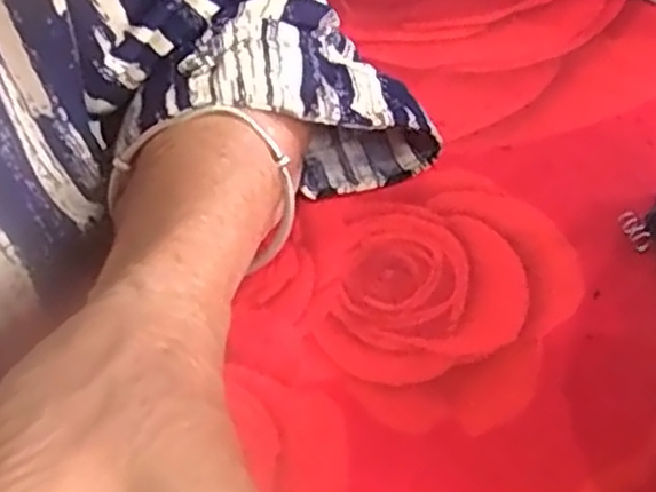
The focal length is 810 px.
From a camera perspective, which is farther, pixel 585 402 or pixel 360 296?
pixel 360 296

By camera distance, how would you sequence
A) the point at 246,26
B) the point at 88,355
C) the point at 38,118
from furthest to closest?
the point at 246,26
the point at 38,118
the point at 88,355

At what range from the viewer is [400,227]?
279 mm

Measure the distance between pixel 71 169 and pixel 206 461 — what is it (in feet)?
0.461

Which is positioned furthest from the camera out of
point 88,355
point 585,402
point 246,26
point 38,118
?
point 246,26

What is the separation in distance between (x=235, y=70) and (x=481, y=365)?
0.396 ft

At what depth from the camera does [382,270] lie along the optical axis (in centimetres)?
26.6

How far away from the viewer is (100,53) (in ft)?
0.843

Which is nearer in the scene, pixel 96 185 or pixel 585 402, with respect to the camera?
pixel 585 402

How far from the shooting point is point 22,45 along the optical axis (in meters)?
0.236

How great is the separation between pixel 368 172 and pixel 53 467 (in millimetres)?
175

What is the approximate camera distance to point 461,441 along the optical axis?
21.9cm

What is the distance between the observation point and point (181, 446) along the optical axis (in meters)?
0.157

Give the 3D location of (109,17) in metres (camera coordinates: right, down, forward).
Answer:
(-0.067, -0.071, 0.251)

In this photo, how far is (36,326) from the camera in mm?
250

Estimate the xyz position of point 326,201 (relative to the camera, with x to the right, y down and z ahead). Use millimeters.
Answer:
(0, -16, 291)

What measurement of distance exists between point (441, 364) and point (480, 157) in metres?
0.096

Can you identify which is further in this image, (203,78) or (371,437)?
(203,78)

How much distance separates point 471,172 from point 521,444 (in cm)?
11.5

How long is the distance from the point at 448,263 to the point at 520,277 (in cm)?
2.4

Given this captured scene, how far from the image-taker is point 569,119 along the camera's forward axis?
0.311 metres

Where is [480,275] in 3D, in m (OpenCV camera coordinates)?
(0.049, 0.009, 0.258)

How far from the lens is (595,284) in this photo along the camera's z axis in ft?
0.813
